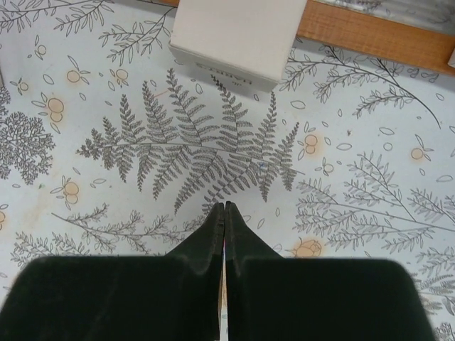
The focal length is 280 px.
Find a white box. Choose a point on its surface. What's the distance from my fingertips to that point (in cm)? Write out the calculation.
Where the fingertips would meet: pixel (225, 209), depth ~ 14.9 cm
White box: pixel (239, 39), depth ~ 12.6 cm
Ahead = object depth - fingertip depth = 12.6 - 14.9 = -2.3 cm
Right of the fingertips ~ 0.7 cm
Down from the fingertips ~ -8.0 cm
Total distance = sqrt(ahead**2 + right**2 + down**2) = sqrt((-2.3)**2 + 0.7**2 + (-8.0)**2) = 8.4 cm
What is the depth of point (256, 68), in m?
0.13
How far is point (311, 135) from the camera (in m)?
0.20
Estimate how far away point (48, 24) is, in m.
0.18
